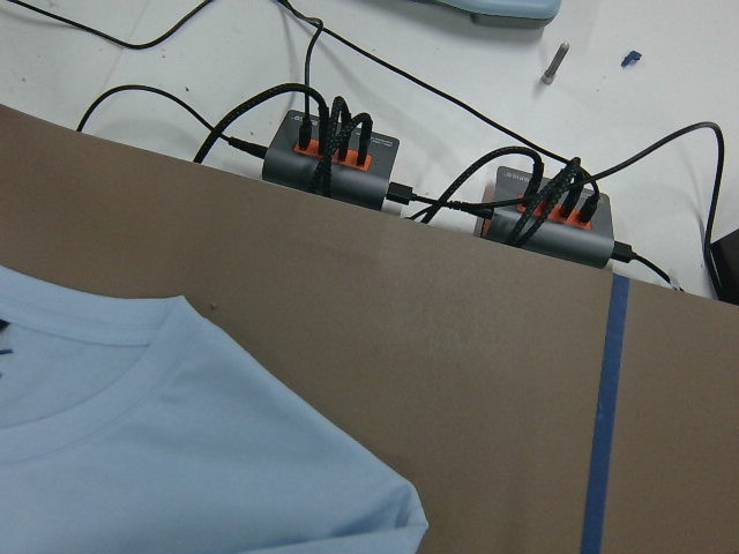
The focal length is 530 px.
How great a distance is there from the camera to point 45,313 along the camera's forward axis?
26.9 cm

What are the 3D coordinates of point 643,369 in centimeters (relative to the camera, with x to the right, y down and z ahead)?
(14.9, 5.2, 29.1)

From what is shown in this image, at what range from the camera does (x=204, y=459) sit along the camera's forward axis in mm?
253

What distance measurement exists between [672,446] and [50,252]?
343 millimetres

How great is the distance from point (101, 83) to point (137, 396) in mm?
302

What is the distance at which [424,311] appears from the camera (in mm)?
291

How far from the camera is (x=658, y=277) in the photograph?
0.43 metres

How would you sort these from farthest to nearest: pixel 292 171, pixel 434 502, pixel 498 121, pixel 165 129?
pixel 498 121 → pixel 165 129 → pixel 292 171 → pixel 434 502

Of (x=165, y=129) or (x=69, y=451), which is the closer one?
(x=69, y=451)

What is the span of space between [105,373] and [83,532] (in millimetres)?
72

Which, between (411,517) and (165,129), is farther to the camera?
(165,129)

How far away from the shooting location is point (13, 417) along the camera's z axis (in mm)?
253

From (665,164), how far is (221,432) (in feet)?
1.41

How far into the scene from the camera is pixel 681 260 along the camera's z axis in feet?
1.44

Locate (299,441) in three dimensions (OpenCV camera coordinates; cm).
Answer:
(-3.4, 8.0, 25.7)

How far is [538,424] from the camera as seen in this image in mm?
276

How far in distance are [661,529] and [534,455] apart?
0.07m

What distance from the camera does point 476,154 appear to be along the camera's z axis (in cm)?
45.2

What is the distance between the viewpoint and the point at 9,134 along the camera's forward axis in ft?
0.98

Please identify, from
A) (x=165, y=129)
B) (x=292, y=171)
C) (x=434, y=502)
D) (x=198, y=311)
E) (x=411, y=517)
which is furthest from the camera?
(x=165, y=129)

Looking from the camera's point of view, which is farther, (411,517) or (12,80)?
(12,80)

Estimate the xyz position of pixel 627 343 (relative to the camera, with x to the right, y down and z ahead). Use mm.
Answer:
(142, 38, 296)

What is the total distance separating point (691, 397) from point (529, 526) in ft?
0.38
